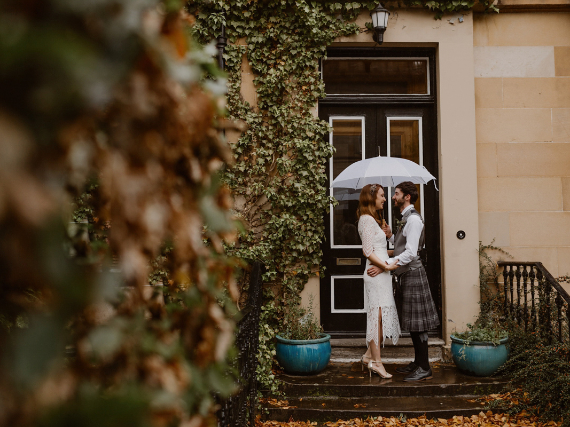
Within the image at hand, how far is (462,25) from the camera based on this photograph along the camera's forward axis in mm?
5886

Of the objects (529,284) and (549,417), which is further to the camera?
(529,284)

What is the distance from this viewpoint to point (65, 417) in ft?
1.39

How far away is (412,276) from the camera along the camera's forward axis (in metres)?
4.91

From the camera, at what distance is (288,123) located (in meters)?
5.73

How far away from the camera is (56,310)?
1.41 ft

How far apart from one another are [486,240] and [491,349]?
1.63m

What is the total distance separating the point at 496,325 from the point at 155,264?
5.04m

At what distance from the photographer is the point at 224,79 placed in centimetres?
81

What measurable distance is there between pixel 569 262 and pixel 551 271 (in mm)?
272

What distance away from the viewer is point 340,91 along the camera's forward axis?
628 cm

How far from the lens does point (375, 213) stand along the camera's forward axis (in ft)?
16.1

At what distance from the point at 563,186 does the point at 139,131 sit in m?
6.73

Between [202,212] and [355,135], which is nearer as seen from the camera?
[202,212]

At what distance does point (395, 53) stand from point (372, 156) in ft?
4.90

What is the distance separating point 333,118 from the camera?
6238mm

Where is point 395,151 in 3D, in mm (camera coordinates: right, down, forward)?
(1558, -872, 6261)

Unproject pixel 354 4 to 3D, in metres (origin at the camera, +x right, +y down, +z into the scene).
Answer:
(0.91, -2.71, 5.76)

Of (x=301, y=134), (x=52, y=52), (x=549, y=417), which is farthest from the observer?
(x=301, y=134)

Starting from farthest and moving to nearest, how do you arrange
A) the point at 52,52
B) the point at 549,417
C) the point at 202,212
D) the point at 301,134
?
the point at 301,134, the point at 549,417, the point at 202,212, the point at 52,52

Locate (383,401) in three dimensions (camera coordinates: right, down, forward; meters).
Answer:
(1.00, 1.90, 4.49)

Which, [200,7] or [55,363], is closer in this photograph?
[55,363]

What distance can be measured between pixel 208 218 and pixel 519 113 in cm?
643
